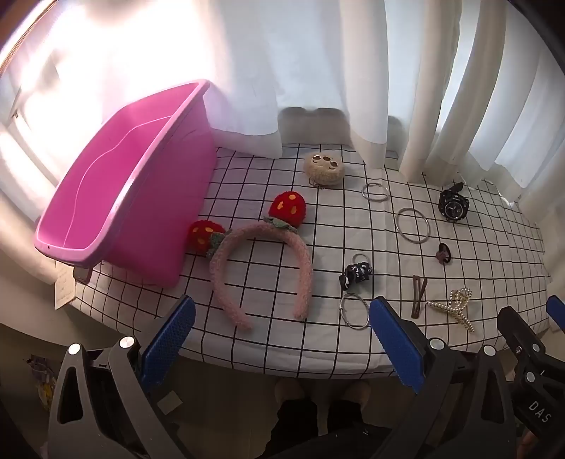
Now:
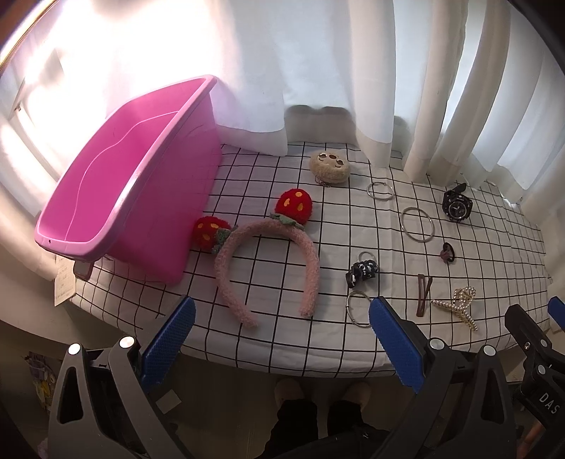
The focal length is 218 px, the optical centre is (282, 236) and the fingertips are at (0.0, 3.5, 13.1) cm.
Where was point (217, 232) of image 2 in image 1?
[211, 235]
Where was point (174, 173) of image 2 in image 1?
[168, 178]
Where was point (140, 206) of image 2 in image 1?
[135, 210]
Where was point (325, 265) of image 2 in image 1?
[318, 268]
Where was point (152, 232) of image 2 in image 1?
[146, 237]
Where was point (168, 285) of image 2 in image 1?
[165, 288]
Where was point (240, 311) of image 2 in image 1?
[235, 313]
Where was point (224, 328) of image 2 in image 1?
[219, 330]
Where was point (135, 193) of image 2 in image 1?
[130, 198]
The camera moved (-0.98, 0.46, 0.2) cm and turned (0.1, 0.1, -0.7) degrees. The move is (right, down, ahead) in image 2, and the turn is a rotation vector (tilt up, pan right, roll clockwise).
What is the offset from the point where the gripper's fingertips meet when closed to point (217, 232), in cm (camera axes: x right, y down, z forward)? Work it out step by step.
Same point in image 1: (211, 235)
Lens distortion: small
Corrected for the turn = (211, 235) rotated by (-0.1, -0.1, 0.7) degrees = (211, 235)
Parallax in x = 211 - 217 = -6 px, too small to triangulate
Estimated depth ≈ 30.1 cm
Right of the camera ≈ -9.3 cm
Down from the camera ≈ -0.7 cm
From the fingertips = (right, down, depth) - fingertips = (-9.3, -0.7, 30.1) - (0.0, 3.5, 13.1) = (-9.3, -4.2, 17.0) cm
Between the fingers? no
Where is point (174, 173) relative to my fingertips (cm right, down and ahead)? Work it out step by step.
Same point in image 1: (168, 178)
Lens distortion: too large to triangulate
Estimated depth ≈ 24.8 cm
Right of the camera ≈ -14.0 cm
Down from the camera ≈ -8.2 cm
From the fingertips = (right, down, depth) - fingertips = (-14.0, -8.2, 24.8) - (0.0, 3.5, 13.1) = (-14.0, -11.7, 11.7) cm
Between the fingers? no
